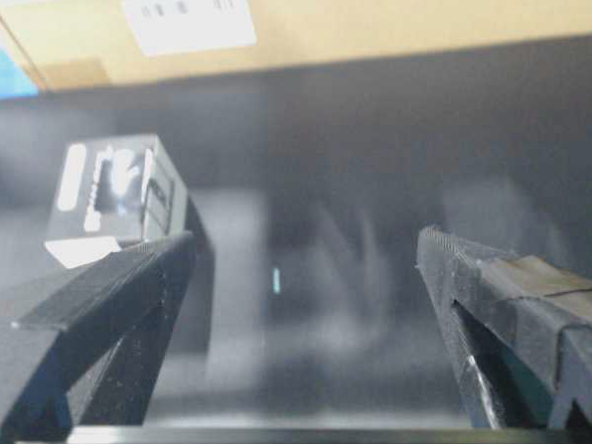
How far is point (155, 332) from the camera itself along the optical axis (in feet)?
0.43

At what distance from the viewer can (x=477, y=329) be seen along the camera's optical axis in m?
0.13

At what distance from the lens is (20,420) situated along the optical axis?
7.0 cm

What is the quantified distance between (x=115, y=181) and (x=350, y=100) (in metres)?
0.15

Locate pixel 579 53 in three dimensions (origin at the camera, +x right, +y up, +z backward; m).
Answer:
(0.167, 0.099, -0.381)

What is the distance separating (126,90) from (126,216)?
0.14 m

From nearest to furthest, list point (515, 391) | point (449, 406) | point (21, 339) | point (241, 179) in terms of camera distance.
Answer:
point (21, 339), point (515, 391), point (449, 406), point (241, 179)

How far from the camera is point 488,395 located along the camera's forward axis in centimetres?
12.3

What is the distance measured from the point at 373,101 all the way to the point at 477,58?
0.07 m

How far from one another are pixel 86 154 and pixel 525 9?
10.10 inches

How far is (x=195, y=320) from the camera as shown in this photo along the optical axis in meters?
0.33

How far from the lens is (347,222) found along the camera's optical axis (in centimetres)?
34.4

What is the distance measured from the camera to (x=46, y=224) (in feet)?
1.21

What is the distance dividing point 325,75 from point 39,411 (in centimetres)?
34.5

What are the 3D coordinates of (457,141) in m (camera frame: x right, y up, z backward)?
(0.090, 0.045, -0.361)

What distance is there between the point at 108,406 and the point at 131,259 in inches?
1.04

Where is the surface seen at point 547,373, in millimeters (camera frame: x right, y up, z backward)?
(35, -21, -89)

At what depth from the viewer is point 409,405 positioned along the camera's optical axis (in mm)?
293

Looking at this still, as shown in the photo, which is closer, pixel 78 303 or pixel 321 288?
pixel 78 303

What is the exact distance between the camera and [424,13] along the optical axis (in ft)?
1.22

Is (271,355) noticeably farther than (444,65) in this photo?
No

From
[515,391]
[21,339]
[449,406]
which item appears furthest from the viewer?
[449,406]

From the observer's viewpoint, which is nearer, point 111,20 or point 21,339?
point 21,339
